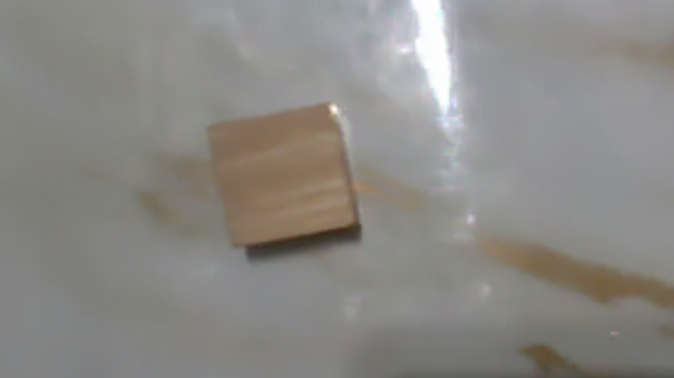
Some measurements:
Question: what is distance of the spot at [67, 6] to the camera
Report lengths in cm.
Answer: Somewhere near 29.2 cm.

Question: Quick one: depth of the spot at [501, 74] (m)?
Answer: Close to 0.284 m.

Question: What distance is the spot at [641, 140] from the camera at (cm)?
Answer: 28.2 cm.

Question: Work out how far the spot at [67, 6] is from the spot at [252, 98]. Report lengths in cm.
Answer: Approximately 5.4 cm.

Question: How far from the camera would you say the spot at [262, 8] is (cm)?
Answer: Maybe 28.8 cm.

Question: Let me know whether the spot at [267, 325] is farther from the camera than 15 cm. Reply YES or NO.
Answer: YES

